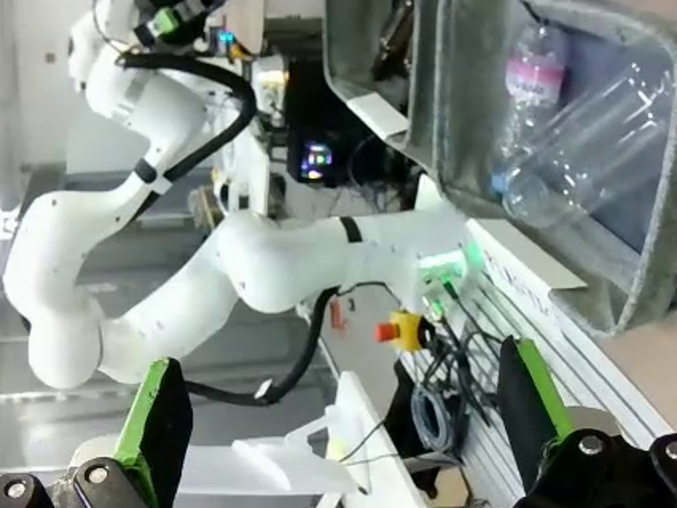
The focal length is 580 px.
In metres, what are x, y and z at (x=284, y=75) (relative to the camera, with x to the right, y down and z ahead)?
(-0.175, -0.580, 1.822)

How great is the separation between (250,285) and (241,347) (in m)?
2.780

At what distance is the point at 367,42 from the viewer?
866 mm

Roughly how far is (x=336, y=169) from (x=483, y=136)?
170.5 centimetres

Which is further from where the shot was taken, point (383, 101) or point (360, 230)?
point (360, 230)

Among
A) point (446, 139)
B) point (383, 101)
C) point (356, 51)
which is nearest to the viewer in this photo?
point (446, 139)

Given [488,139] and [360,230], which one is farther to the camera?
[360,230]

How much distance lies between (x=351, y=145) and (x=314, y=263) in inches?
56.03

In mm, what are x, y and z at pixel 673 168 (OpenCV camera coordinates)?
(198, -48, 300)

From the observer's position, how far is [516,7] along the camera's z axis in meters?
0.506

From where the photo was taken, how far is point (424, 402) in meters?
1.014

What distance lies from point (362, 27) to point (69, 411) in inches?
127.36

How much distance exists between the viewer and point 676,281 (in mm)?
375

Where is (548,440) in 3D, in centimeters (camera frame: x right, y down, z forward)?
(4.3, 3.8, 10.9)

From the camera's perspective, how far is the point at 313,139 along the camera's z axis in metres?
2.137

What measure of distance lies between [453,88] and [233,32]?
184.4cm

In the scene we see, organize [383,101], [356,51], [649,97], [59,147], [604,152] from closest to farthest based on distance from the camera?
1. [649,97]
2. [604,152]
3. [383,101]
4. [356,51]
5. [59,147]

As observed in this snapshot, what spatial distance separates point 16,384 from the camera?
128.40 inches

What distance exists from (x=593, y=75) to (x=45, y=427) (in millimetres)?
3549

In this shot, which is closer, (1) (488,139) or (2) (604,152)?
(2) (604,152)

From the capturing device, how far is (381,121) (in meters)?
0.736

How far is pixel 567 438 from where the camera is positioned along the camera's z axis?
0.103m

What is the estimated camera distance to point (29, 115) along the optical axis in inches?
202.85
